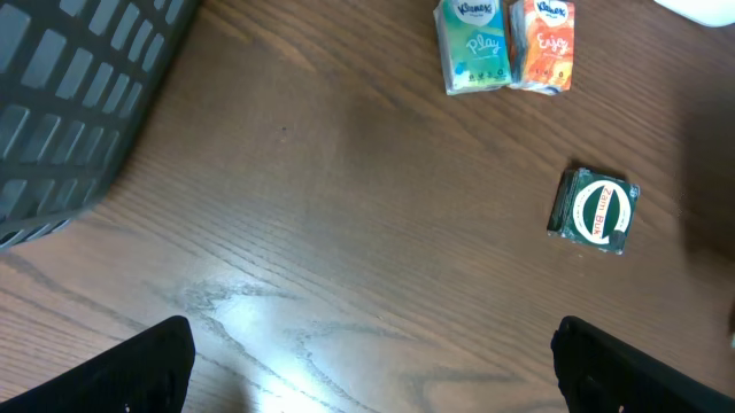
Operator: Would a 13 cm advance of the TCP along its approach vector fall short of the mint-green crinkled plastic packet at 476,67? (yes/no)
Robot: yes
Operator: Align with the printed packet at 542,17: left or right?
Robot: right
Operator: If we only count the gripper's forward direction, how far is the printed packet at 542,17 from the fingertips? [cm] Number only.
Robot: 26.9
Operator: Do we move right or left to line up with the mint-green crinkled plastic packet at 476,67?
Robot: right
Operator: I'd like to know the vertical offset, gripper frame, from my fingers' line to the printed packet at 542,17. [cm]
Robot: 7.9 up
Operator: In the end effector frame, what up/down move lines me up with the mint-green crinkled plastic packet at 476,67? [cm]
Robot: 4.2 up
